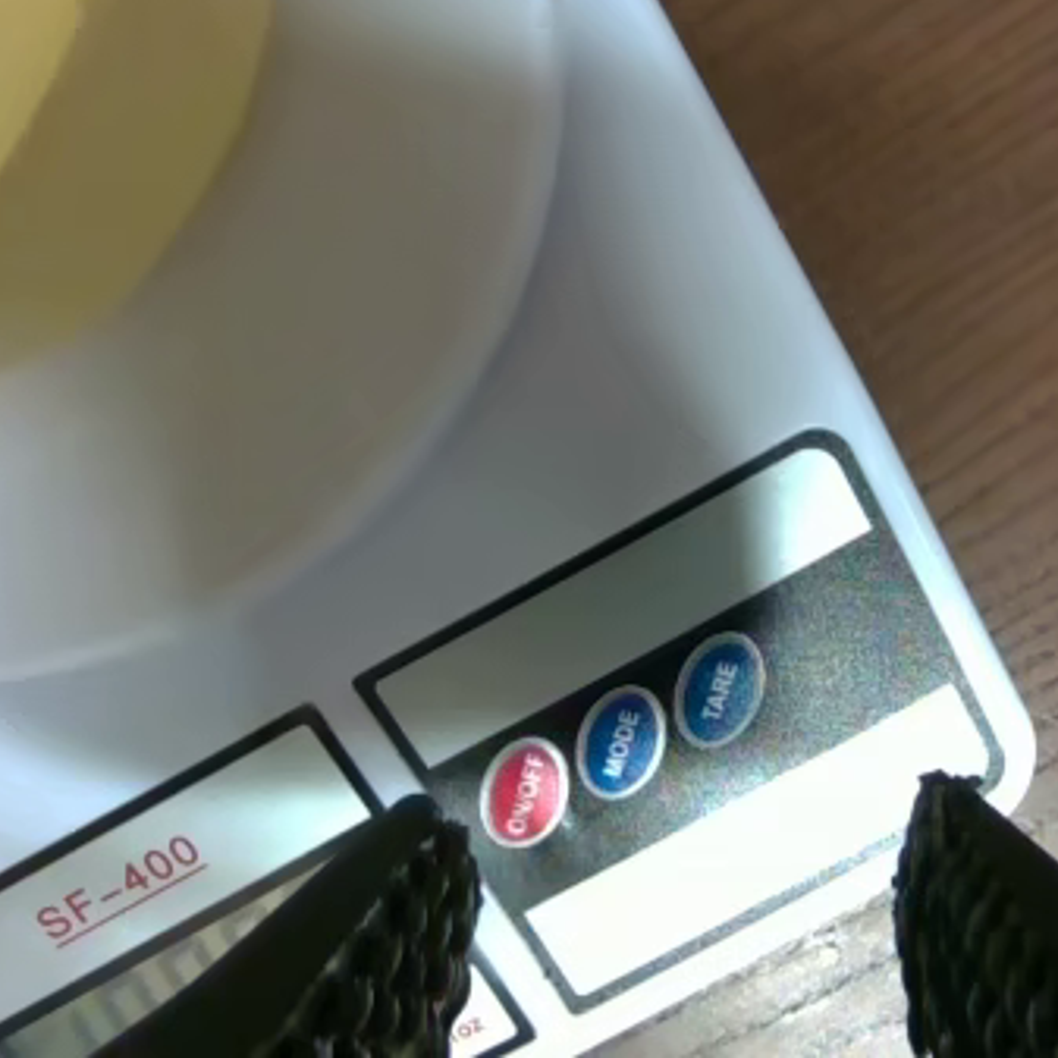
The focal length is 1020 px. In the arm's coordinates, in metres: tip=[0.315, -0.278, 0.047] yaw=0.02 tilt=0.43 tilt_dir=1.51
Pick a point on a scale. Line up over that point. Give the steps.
Scale: at (632, 638)
Spot straight below the gripper: (666, 746)
Error right in the image ≈ -0.005 m
Error up in the image ≈ 0.014 m
Image right, in the arm's axes = (cos(yaw), sin(yaw)) = (cos(0.02), sin(0.02)) = (1.000, 0.020)
Image up, in the arm's axes = (-sin(yaw), cos(yaw)) = (-0.020, 1.000)
Move = error right * image right + error up * image up = -0.005 * (1.000, 0.020) + 0.014 * (-0.020, 1.000) = (-0.005, 0.014) m
Goal = tip + move = (0.315, -0.278) + (-0.005, 0.014) = (0.310, -0.264) m
Length of the move = sqrt((-0.005)^2 + 0.014^2) = 0.015 m
Lined up already (within 0.02 m)? 0.015 < 0.02, so yes
